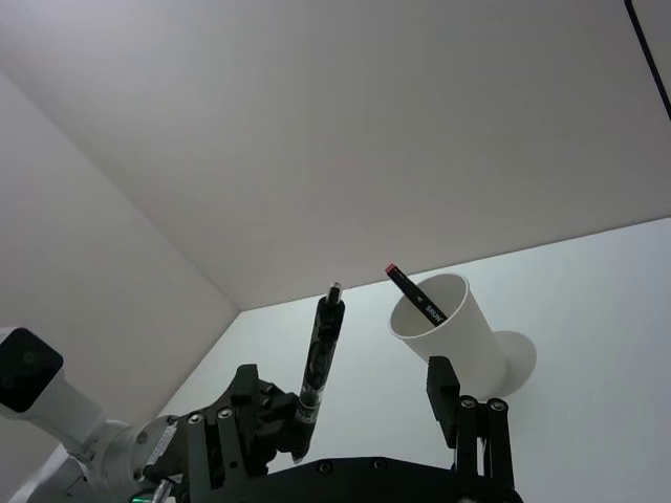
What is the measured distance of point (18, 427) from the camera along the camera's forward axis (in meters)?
0.734

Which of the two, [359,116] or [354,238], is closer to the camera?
[359,116]

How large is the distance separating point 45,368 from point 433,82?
1.491 feet

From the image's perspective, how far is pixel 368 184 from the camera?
61.5 cm

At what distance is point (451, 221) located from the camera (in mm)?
594

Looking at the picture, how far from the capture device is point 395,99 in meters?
0.504

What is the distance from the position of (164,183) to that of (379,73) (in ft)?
1.778

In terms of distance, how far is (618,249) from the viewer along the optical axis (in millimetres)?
459

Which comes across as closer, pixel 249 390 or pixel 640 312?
pixel 249 390

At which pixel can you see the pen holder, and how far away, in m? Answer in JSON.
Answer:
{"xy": [453, 333], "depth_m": 0.371}

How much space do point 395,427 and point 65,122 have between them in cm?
86.9

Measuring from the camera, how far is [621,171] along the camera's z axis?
17.29 inches

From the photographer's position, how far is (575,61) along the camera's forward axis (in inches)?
15.40

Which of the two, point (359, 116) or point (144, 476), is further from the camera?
point (359, 116)

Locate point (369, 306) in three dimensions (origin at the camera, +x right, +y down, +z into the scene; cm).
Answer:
(6.3, 9.4, 71.2)

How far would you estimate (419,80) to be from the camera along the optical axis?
47.4 cm

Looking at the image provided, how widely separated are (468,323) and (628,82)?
0.272m

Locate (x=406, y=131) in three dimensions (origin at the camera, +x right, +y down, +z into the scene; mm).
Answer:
(94, -154, 527)
